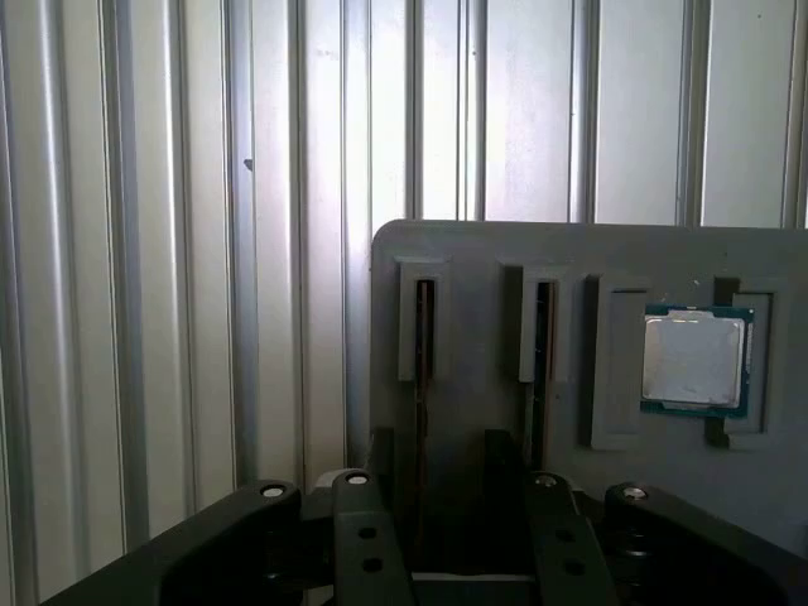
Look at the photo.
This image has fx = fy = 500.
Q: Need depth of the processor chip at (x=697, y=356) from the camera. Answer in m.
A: 0.164m
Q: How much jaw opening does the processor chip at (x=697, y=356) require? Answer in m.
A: 0.033m
